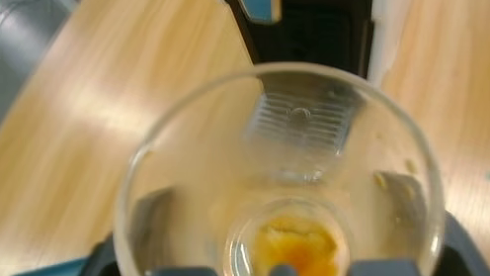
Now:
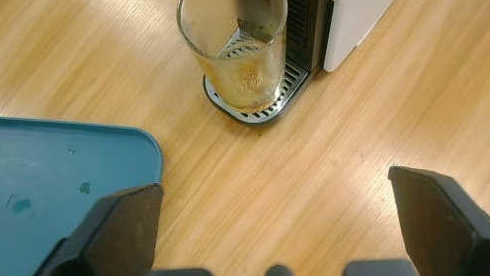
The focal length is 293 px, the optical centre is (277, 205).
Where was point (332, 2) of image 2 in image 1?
[372, 25]
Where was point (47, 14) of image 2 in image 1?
[67, 149]
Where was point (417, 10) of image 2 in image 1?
[434, 14]
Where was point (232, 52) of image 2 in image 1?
[266, 119]
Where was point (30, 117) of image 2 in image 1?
[71, 257]
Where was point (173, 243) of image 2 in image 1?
out of view
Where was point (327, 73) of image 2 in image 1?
[368, 105]
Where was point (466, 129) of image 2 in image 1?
out of view
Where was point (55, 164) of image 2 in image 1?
out of view
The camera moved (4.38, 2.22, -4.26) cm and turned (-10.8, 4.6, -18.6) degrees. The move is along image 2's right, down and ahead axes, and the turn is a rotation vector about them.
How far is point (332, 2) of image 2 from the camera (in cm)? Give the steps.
In image 1: (372, 25)
Lens distortion: small
Corrected for the turn = (372, 25) rotated by (10.8, -4.6, 18.6) degrees = (424, -10)
Shift in x = 424 - 332 = 92 px
Pixels from centre = 424 - 277 = 147 px
Depth = (focal length * move right - pixels from centre * move ahead) / shift = (293 * 4.38 - 147 * (-4.26)) / 92 = (1283.34 - (-626.22)) / 92 = 1909.56 / 92 = 20.8 cm
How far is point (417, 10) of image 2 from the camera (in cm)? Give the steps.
In image 1: (434, 14)
Lens distortion: small
Corrected for the turn = (434, 14) rotated by (10.8, -4.6, 18.6) degrees = (489, 3)
Shift in x = 489 - 417 = 72 px
Pixels from centre = 489 - 277 = 212 px
Depth = (focal length * move right - pixels from centre * move ahead) / shift = (293 * 4.38 - 212 * (-4.26)) / 72 = (1283.34 - (-903.12)) / 72 = 2186.46 / 72 = 30.4 cm
